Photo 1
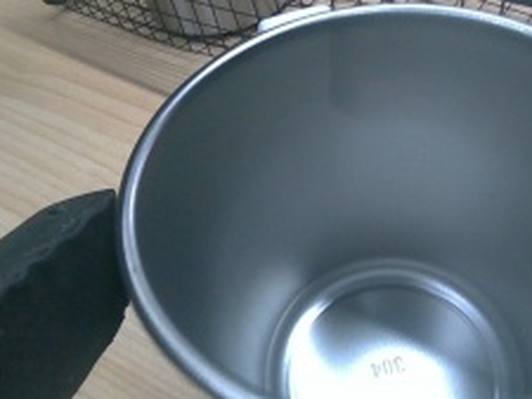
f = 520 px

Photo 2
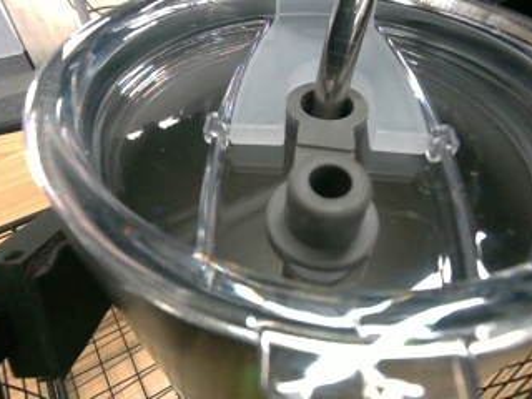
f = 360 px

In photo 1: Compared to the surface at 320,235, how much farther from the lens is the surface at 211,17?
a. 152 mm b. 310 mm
a. 152 mm

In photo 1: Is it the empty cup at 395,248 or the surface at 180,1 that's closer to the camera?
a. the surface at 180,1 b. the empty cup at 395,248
b. the empty cup at 395,248

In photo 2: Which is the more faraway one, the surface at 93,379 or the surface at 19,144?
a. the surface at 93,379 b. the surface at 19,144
b. the surface at 19,144

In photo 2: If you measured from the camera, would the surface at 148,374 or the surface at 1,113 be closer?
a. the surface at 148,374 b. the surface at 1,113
a. the surface at 148,374

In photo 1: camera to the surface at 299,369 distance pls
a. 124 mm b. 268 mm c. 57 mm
a. 124 mm

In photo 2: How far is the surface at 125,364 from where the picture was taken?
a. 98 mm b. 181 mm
b. 181 mm

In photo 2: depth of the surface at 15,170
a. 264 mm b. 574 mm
a. 264 mm

